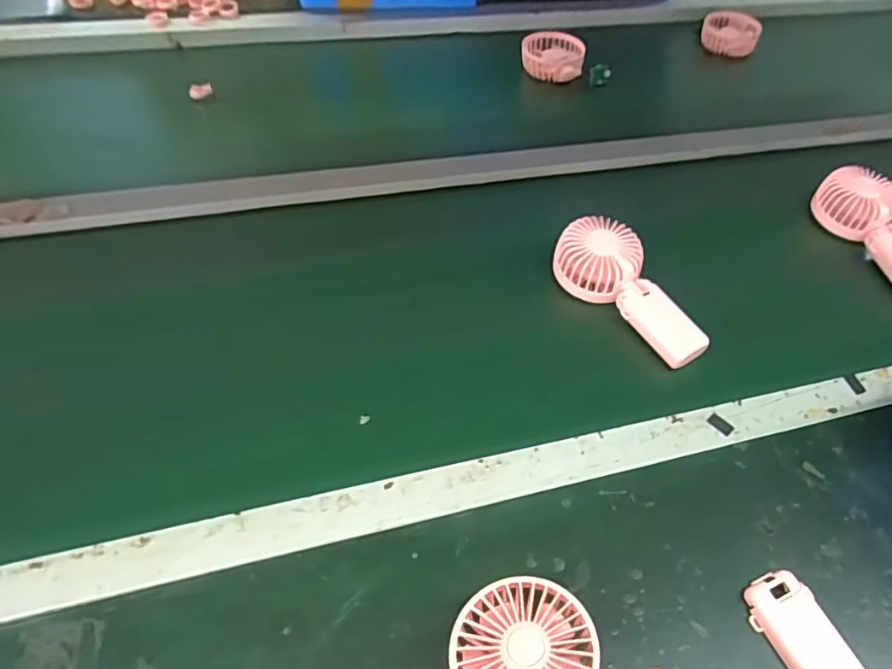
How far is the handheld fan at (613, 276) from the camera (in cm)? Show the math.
Opposite edges: (560, 235), (709, 343)
True size ~ 18.1 cm
Size in the image = sqrt((709 - 560)**2 + (343 - 235)**2) = 184 px
Focal length ~ 570 px
Depth = focal length * true size / size in the image = 570 * 18.1 / 184 = 56.1 cm
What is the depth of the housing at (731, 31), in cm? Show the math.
Opposite edges: (700, 32), (761, 32)
True size ~ 9.9 cm
Size in the image = 761 - 700 = 61 px
Depth = focal length * true size / size in the image = 570 * 9.9 / 61 = 92.5 cm
